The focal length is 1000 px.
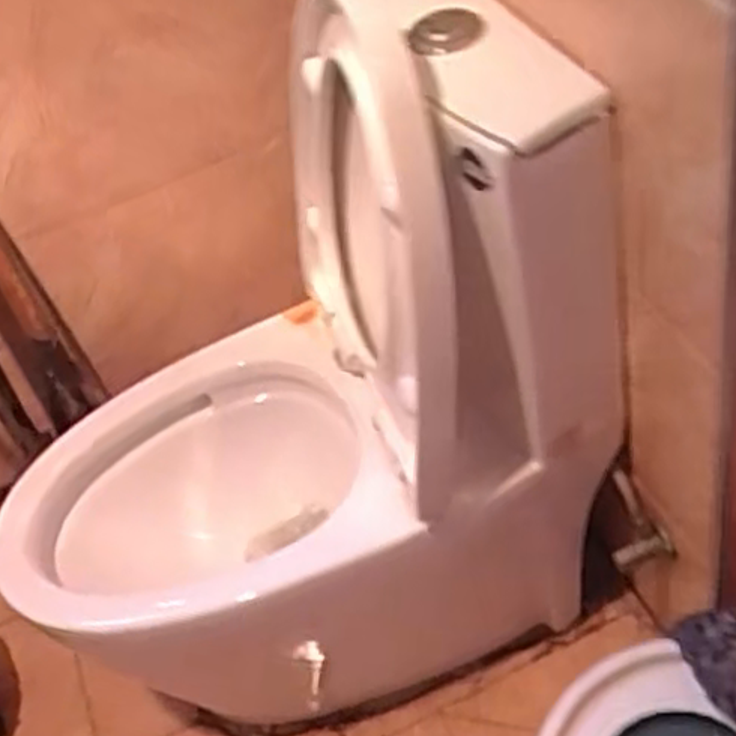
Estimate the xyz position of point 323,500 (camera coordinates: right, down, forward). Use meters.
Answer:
(-0.055, 0.167, 1.249)

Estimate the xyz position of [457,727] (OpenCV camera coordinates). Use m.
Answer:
(0.118, 0.474, 1.300)

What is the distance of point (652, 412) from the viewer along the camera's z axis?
1.009 meters

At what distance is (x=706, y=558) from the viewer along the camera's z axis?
3.511 feet

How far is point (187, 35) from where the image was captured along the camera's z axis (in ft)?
3.407

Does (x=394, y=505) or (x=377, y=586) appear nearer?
(x=394, y=505)

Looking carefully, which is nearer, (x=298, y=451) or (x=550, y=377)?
(x=550, y=377)

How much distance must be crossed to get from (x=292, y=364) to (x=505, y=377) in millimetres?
327

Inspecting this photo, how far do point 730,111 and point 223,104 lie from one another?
0.616 meters

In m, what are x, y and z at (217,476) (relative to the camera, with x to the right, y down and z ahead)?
(-0.189, 0.137, 1.259)

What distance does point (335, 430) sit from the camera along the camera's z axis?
1230 mm

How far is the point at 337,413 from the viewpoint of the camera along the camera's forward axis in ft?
4.011

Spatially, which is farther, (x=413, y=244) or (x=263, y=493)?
(x=263, y=493)

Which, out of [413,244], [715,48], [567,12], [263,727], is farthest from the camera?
[263,727]

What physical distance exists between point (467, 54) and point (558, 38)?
0.077 meters

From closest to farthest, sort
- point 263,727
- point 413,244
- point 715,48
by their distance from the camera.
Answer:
point 715,48 < point 413,244 < point 263,727

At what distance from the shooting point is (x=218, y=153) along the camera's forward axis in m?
1.166

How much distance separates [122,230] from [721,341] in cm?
72.9

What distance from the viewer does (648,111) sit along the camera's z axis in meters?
0.737

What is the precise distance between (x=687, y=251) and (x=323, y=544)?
479 mm

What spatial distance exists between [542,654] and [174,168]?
787mm

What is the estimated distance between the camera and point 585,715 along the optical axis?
896 millimetres

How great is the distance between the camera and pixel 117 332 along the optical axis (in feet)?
4.322
